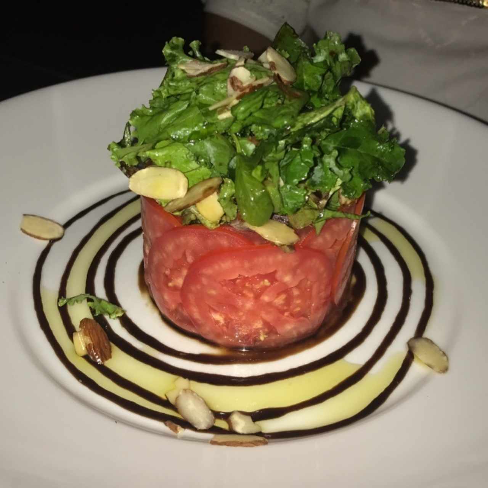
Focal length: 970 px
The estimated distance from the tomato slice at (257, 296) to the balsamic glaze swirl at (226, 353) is 0.032 meters.
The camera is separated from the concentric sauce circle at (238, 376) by 0.372 meters.
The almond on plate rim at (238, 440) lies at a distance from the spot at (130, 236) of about 0.131 meters.
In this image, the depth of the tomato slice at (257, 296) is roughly 0.367 meters.
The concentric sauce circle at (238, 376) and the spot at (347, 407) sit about 0.044 meters from each other.
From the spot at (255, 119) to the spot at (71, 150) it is 0.164 meters.
